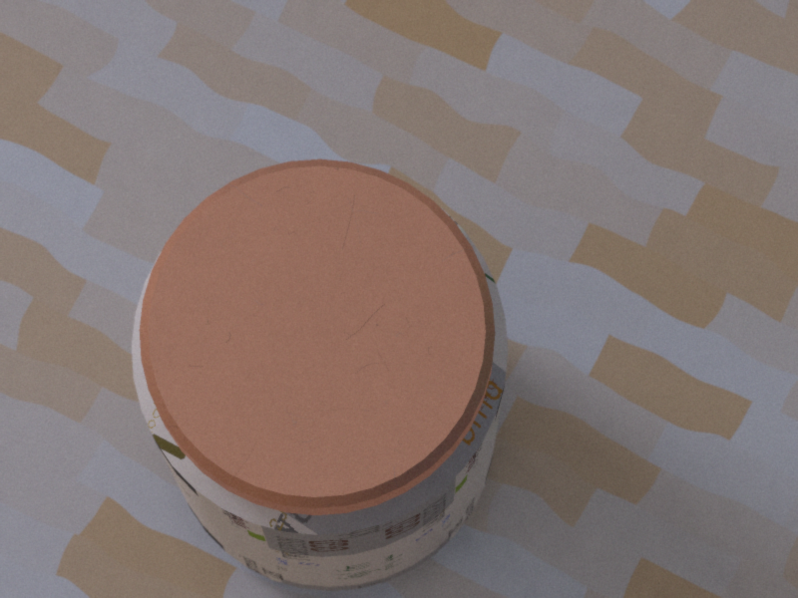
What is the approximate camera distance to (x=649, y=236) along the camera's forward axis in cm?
79.3

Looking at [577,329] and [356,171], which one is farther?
[577,329]

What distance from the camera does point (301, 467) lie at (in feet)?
2.11

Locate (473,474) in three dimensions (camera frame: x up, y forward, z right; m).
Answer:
(-0.039, 0.701, 0.016)

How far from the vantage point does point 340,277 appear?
0.65 metres

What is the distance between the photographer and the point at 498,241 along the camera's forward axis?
793 mm

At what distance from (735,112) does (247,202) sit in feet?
0.61

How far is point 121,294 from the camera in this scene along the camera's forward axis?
2.595 feet

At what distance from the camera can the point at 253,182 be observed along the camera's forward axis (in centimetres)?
65.6

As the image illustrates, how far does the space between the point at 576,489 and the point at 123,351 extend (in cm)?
11.8

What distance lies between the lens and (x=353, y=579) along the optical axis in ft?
2.46

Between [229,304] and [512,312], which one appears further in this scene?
[512,312]

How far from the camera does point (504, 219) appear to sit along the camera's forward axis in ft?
2.61

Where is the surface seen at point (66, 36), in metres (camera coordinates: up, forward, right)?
(0.067, 0.804, -0.085)

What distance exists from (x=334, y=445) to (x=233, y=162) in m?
0.17

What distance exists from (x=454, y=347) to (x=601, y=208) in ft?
0.51

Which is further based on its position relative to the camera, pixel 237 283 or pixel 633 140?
pixel 633 140
